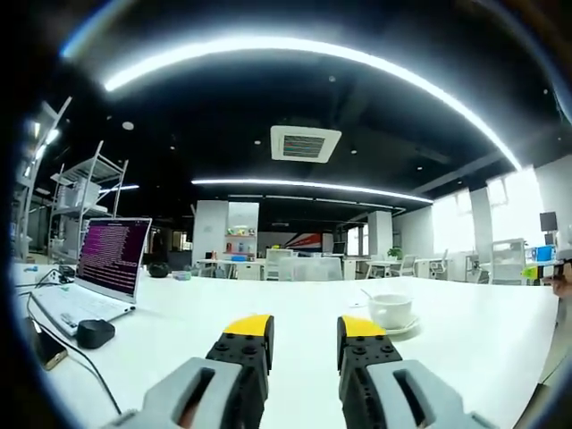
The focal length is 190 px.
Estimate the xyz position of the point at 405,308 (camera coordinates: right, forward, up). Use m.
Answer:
(0.211, 0.315, -0.154)

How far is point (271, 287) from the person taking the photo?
2.964 ft

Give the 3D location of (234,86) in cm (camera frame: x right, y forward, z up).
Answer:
(-72.6, 152.2, 160.7)

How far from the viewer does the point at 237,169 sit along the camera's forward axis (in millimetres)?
3492

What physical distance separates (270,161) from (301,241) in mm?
2893

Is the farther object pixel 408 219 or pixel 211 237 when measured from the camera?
pixel 408 219

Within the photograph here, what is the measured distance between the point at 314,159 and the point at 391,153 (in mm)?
1383

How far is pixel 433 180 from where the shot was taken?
364.3 cm

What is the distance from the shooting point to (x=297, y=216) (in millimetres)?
5661

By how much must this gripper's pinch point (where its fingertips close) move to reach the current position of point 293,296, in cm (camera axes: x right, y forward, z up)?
(-2.5, 59.8, -20.5)

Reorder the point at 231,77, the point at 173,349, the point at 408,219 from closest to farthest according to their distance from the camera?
the point at 173,349 < the point at 231,77 < the point at 408,219

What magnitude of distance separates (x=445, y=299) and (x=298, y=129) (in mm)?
2340

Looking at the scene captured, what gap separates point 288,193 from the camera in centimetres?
516.7

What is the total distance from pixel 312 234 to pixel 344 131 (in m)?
3.630

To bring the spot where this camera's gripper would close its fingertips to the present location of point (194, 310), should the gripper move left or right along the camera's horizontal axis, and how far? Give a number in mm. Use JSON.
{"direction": "left", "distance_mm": 293}

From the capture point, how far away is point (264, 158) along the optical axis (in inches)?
124.44

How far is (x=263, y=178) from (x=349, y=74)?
2.924 meters

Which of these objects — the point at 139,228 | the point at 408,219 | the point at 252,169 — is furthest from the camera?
the point at 408,219

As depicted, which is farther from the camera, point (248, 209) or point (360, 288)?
point (248, 209)

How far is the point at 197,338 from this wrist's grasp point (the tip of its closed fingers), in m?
0.289

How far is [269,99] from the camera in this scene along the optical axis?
1.798 meters

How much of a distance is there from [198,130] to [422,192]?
18.065ft

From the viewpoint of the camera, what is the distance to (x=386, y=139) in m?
2.486

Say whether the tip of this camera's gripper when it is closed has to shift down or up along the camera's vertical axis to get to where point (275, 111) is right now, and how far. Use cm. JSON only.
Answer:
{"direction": "up", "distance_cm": 156.9}

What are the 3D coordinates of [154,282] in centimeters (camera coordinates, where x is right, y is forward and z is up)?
(-68.1, 66.0, -23.6)

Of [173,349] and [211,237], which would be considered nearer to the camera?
[173,349]

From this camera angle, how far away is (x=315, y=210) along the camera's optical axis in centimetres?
577.1
